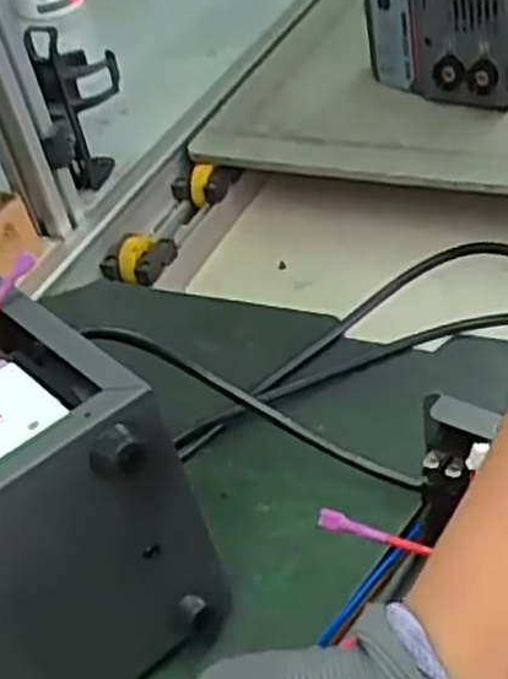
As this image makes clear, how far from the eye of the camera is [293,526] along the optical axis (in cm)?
51.9

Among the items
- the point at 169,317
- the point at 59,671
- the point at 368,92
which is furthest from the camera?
the point at 368,92

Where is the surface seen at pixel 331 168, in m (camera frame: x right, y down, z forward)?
(0.076, -0.160, 0.873)

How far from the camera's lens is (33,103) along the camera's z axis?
2.532 ft

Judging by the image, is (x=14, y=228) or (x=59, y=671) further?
(x=14, y=228)

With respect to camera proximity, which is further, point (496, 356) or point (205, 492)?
point (496, 356)

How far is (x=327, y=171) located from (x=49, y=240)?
267 millimetres

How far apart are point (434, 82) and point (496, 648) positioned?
30.85 inches

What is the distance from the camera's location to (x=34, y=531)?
375mm

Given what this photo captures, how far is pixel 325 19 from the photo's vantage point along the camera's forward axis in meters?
1.19

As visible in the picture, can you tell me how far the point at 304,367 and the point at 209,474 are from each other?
109 millimetres

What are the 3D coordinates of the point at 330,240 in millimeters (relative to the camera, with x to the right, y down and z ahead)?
(79, -99, 916)

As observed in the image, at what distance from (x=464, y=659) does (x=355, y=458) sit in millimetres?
291

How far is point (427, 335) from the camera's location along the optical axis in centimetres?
63.1

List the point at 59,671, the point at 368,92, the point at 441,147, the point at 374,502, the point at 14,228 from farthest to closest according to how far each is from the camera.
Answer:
the point at 368,92 > the point at 441,147 > the point at 14,228 > the point at 374,502 > the point at 59,671

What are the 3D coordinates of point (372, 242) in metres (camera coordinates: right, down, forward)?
(0.119, -0.095, 0.898)

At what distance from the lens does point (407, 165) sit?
84.6 cm

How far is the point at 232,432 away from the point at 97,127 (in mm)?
529

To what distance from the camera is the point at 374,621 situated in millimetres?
262

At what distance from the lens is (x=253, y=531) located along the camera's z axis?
0.52m

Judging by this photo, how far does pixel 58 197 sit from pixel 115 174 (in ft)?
0.31

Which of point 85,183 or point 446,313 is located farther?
point 85,183

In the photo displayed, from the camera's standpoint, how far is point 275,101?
99.6 centimetres
